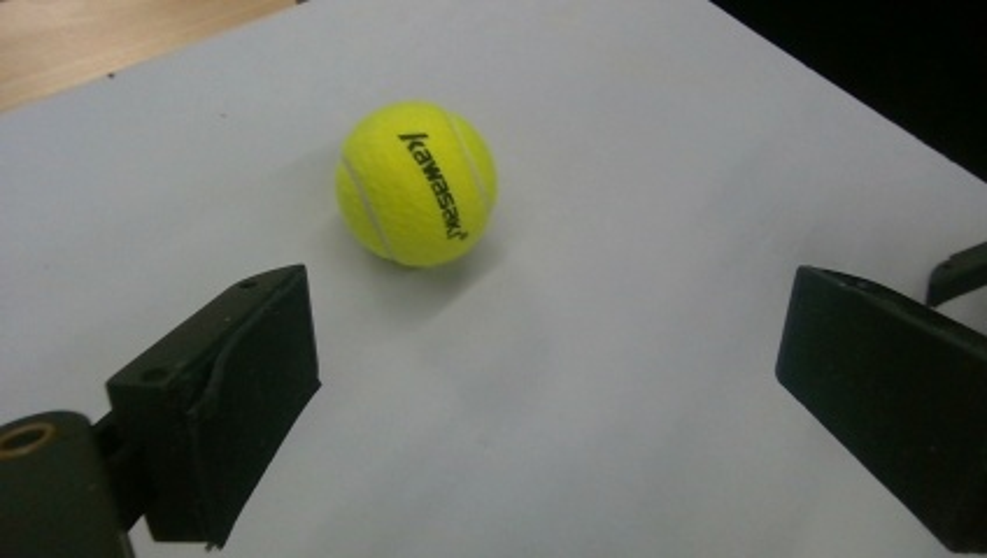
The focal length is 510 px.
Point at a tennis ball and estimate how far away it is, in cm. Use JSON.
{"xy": [415, 175], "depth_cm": 18.1}
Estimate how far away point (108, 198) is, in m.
0.216
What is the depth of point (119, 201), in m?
0.216
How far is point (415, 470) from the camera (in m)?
0.190
